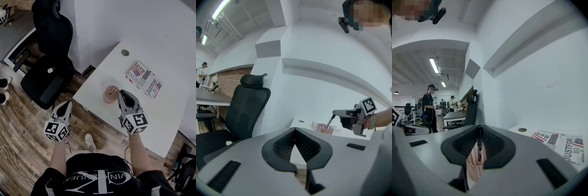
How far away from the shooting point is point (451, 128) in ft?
2.568

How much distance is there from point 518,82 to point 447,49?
2.787 metres

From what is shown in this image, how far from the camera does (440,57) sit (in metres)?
1.697

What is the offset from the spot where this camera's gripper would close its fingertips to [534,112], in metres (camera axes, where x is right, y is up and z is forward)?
(0.373, -0.057, 0.299)

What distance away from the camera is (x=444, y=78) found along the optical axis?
310.9cm

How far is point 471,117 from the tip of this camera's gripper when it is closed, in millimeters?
578

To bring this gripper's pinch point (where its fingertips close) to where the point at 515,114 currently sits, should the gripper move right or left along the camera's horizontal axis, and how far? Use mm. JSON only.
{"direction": "right", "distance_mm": 278}

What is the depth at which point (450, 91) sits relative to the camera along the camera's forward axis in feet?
15.047

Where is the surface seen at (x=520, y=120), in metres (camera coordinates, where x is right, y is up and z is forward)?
(0.287, -0.213, 0.509)

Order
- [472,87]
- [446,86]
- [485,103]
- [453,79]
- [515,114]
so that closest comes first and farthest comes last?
[515,114] < [485,103] < [472,87] < [453,79] < [446,86]

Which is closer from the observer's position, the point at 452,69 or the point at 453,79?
the point at 452,69

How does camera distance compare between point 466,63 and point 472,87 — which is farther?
point 472,87

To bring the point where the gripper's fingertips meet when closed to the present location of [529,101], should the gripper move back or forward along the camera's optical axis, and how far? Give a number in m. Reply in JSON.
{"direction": "forward", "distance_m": 0.330}

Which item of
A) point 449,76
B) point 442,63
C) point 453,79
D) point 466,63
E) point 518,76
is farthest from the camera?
point 453,79

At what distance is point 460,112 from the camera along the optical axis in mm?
1714

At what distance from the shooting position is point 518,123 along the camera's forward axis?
52.4 centimetres

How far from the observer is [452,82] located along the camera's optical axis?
4.238m

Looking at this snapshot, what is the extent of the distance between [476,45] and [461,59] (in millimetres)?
2037

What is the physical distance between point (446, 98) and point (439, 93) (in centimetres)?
91.4

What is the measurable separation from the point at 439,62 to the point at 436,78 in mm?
2410

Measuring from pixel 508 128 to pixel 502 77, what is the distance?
23.51 inches

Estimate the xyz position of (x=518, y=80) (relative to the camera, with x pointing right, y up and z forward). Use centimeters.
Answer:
(26.3, 16.2, 50.9)

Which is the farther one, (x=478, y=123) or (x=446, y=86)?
(x=446, y=86)

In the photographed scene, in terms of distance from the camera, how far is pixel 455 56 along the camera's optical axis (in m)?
1.944

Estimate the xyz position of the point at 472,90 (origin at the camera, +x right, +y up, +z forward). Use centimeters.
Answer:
(-50.9, 23.3, 163.4)

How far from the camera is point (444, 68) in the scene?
214.0cm

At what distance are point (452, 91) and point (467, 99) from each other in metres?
4.978
